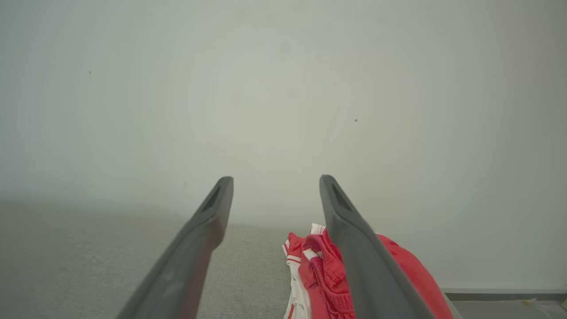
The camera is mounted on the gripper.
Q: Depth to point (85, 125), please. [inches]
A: approximately 19.1 inches
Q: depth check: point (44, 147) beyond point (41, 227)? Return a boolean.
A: true
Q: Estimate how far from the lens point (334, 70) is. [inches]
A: approximately 18.4 inches
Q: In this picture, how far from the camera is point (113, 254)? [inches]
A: approximately 12.1 inches
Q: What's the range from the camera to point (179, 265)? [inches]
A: approximately 2.6 inches
